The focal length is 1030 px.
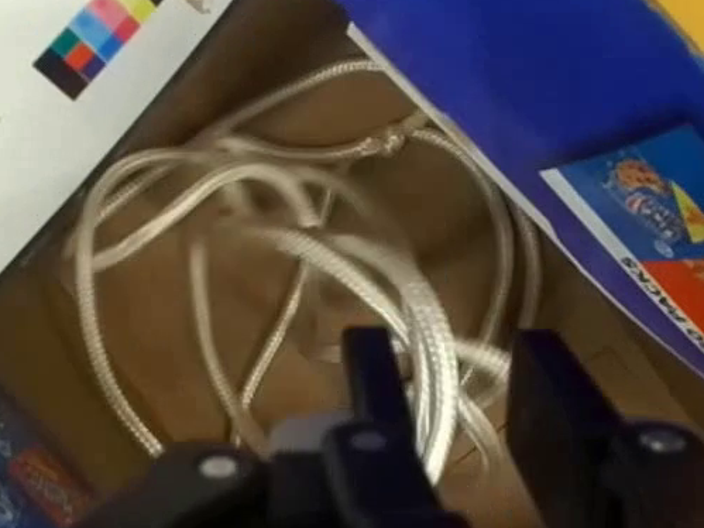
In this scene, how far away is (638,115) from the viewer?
0.578ft

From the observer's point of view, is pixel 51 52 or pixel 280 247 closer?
pixel 51 52

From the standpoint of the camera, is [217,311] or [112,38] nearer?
[112,38]

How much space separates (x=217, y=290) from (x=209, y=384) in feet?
0.119

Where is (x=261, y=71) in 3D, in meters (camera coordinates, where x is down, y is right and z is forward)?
(-0.074, -0.035, 0.396)

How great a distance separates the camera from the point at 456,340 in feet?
1.288

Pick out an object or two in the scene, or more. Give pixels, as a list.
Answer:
- white rope (439, 360)

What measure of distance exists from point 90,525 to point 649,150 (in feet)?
0.383

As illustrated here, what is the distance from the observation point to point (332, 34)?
396 mm

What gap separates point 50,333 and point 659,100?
28.7 cm

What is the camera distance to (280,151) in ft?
1.286

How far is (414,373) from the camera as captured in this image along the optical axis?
38.3 cm

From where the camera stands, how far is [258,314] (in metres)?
0.394

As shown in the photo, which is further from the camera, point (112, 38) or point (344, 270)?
point (344, 270)

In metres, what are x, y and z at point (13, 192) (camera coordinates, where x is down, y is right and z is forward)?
(-0.018, -0.083, 0.248)

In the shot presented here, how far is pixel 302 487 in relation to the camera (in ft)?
0.412

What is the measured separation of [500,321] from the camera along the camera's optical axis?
15.38 inches

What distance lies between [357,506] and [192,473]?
0.019 m
